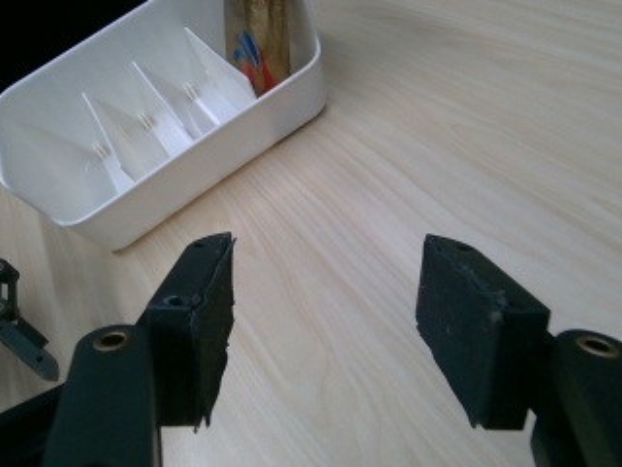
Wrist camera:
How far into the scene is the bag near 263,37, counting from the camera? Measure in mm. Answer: About 295 mm
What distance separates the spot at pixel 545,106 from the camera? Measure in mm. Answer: About 286 mm
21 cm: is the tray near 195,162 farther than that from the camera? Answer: Yes
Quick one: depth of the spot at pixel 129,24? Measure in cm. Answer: About 33.7 cm
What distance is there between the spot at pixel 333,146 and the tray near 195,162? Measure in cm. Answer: About 10.2 cm
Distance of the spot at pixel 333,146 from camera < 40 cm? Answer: Yes
